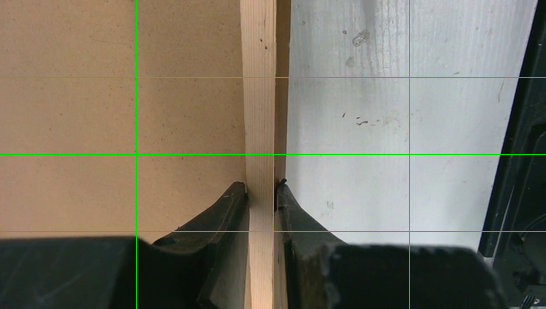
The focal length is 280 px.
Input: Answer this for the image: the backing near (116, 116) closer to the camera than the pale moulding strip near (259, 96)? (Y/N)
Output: N.
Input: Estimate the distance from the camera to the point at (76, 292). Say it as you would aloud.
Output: Three centimetres.
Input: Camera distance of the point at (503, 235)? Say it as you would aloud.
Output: Twenty-five centimetres.
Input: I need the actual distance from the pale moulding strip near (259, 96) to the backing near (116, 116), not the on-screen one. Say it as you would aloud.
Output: Nine centimetres.
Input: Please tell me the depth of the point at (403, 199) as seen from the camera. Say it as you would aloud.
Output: Twenty-five centimetres.
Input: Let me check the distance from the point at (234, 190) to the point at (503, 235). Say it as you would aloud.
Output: Twenty-seven centimetres.
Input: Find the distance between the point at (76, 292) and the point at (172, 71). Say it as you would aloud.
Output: Thirteen centimetres.
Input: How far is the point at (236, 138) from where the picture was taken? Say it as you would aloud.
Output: Fifteen centimetres.
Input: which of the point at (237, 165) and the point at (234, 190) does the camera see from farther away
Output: The point at (237, 165).
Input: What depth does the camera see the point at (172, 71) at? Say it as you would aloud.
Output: Fourteen centimetres.
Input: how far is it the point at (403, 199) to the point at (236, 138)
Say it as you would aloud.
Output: Seventeen centimetres.
